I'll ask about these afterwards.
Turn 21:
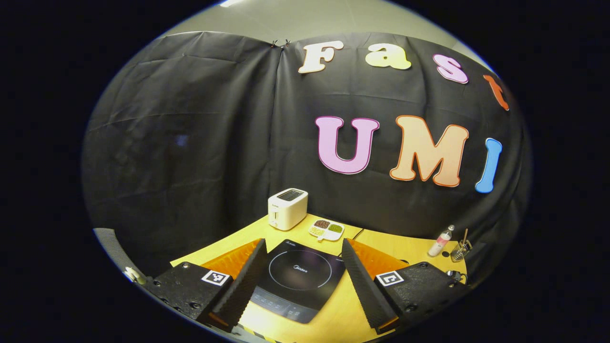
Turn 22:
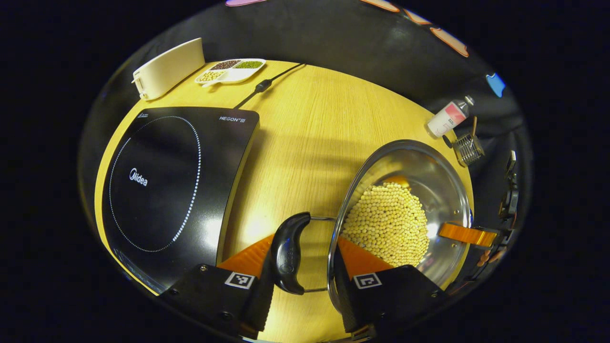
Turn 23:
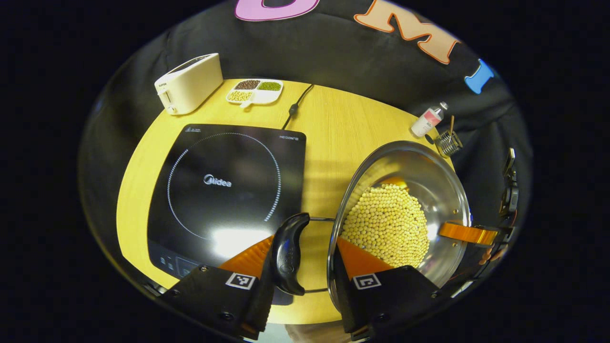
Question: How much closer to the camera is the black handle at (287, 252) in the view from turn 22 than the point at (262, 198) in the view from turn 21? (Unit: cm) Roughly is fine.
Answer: 79 cm.

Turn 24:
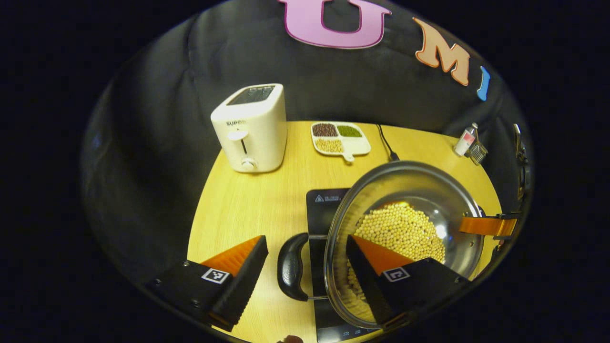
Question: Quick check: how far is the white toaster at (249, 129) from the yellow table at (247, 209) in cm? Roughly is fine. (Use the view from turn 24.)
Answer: 15 cm.

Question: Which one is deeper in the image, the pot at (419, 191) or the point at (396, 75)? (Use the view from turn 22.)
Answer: The point at (396, 75).

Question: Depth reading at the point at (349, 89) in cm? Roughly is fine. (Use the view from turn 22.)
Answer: 28 cm.

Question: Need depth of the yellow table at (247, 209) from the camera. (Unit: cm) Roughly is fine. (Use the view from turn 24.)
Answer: 24 cm.

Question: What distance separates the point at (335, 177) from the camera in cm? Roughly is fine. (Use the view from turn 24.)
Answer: 30 cm.

